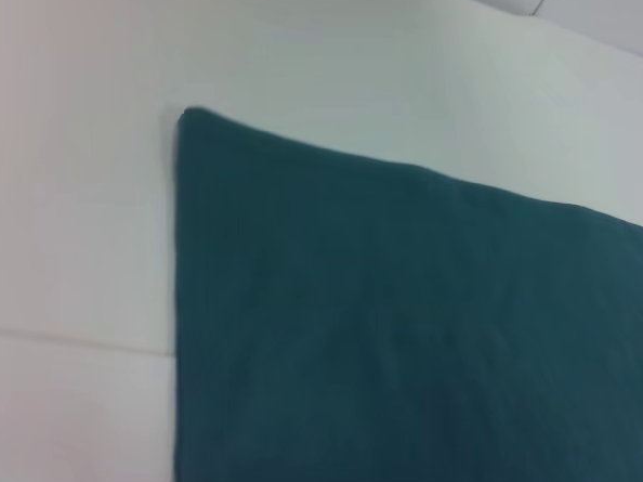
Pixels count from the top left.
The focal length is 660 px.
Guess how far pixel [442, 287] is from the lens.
39.4 cm
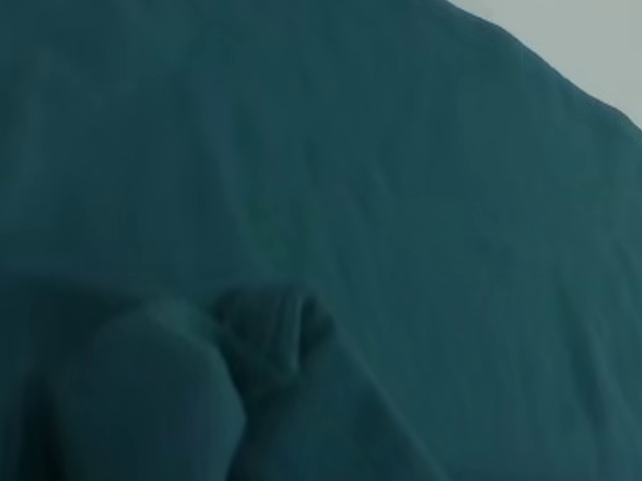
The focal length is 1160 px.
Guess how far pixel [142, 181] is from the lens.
32.3 cm
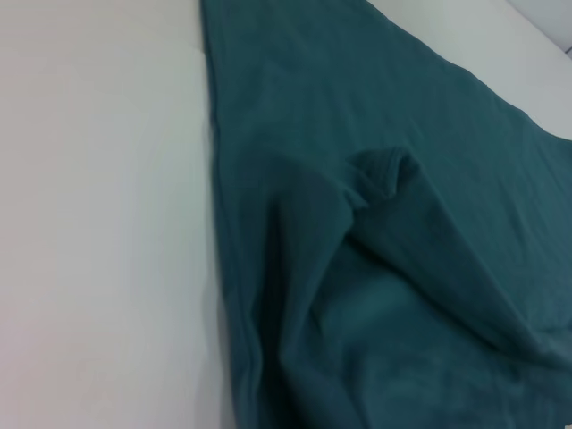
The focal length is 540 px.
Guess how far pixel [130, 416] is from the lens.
17.4 cm
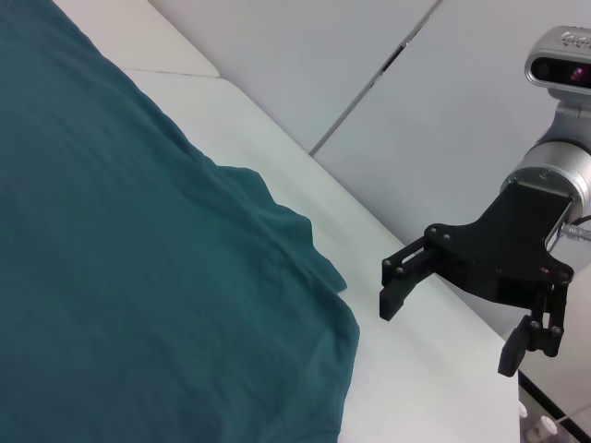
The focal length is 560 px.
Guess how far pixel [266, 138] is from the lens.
75.8 cm
